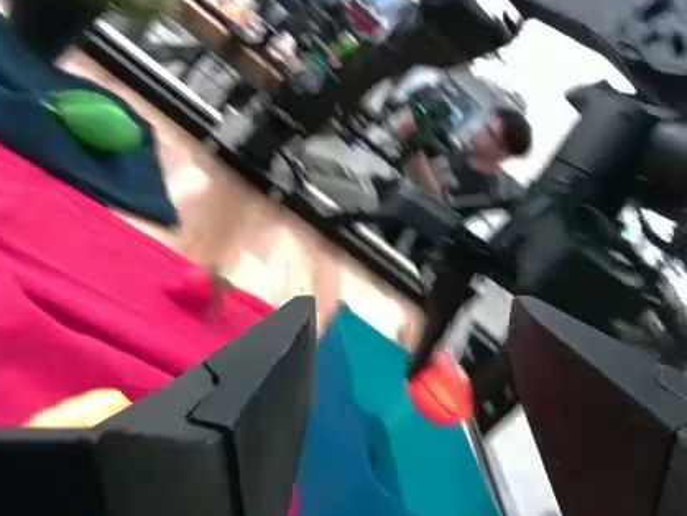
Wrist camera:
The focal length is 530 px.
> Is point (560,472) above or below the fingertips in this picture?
Below.
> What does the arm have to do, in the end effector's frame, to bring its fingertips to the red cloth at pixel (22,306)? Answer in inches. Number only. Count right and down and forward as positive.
(-7.6, +2.9, +5.8)
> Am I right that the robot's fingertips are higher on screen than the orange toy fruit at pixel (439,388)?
Yes.
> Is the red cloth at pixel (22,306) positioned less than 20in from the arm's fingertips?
Yes.
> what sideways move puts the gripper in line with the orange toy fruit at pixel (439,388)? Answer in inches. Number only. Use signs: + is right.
+1.1
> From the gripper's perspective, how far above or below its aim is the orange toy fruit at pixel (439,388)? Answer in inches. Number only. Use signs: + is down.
+5.6
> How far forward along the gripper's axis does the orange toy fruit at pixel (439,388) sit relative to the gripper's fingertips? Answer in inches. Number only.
6.7
